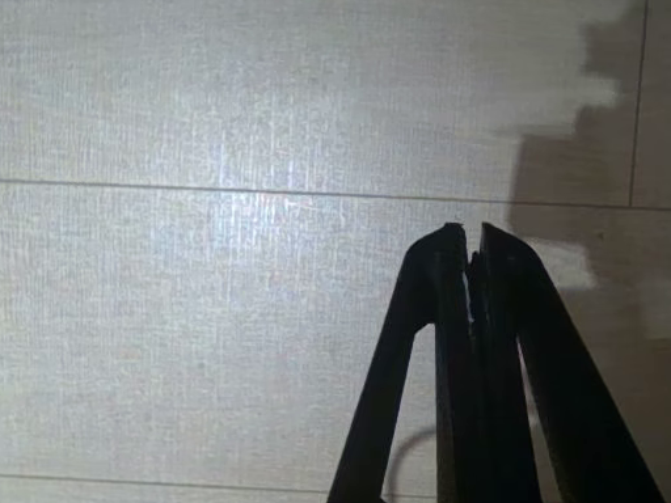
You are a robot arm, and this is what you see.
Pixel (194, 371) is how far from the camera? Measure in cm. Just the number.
55.7

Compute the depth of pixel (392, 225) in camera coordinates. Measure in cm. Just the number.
53.2

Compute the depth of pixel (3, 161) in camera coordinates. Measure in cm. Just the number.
54.9

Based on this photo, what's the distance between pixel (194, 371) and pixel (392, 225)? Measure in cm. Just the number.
15.9

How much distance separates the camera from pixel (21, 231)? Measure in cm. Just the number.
55.5

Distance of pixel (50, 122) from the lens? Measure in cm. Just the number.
54.3

